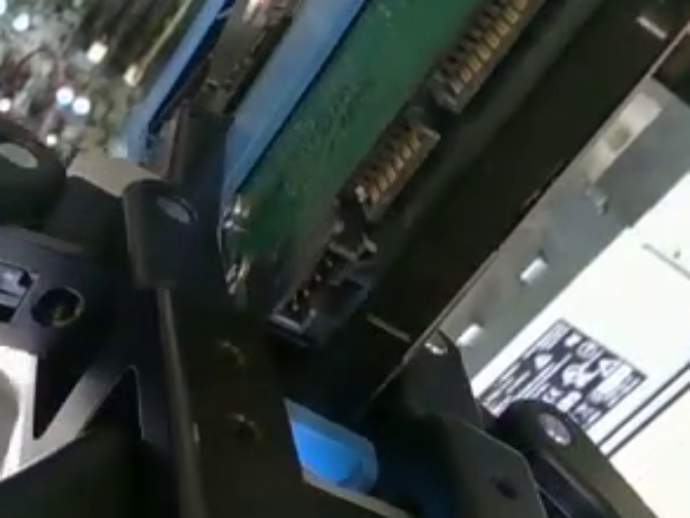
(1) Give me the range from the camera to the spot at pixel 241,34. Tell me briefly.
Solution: Somewhere near 169mm.
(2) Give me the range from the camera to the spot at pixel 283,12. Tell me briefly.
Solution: Somewhere near 154mm.
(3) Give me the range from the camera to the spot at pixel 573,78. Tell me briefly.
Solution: Somewhere near 106mm.
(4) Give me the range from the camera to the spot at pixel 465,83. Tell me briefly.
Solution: Somewhere near 107mm.
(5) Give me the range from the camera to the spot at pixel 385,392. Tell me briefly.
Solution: Somewhere near 122mm.
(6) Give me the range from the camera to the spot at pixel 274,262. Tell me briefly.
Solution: Somewhere near 121mm.
